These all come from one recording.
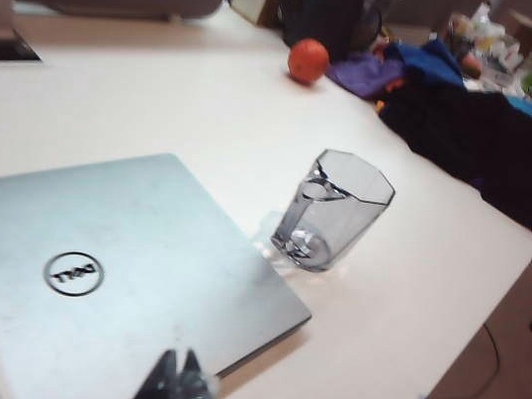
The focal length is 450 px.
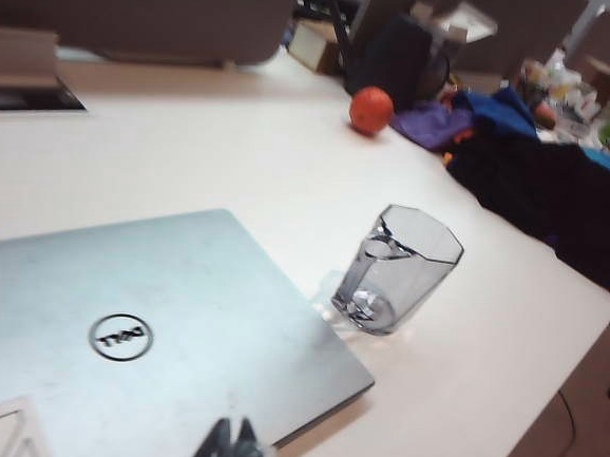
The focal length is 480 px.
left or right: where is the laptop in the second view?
left
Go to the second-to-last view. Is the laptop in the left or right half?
left
